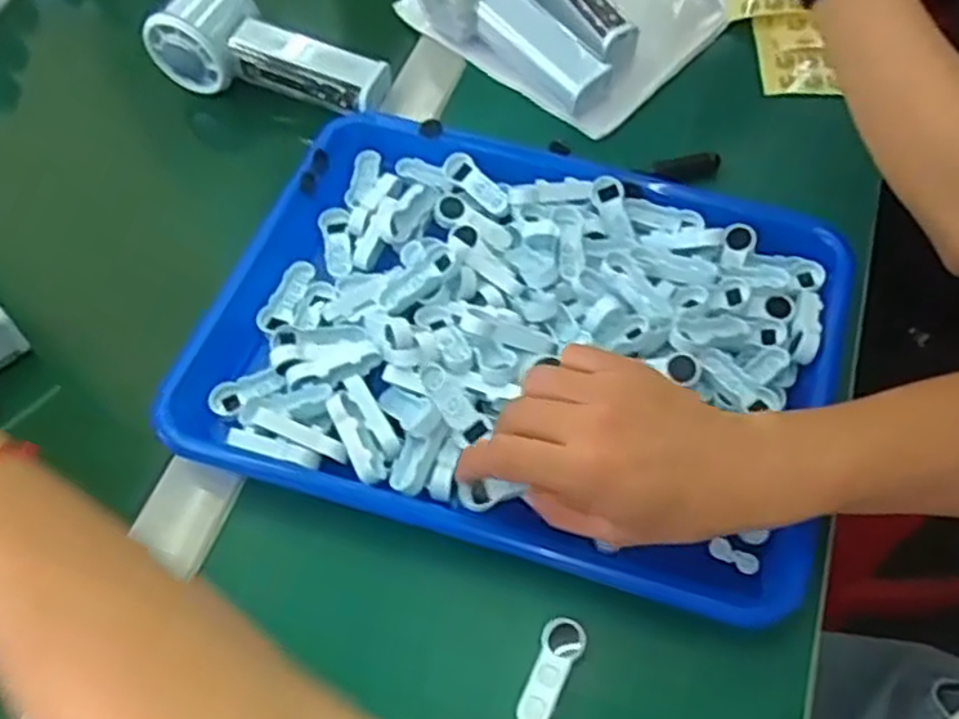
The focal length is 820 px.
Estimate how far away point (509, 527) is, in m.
0.428
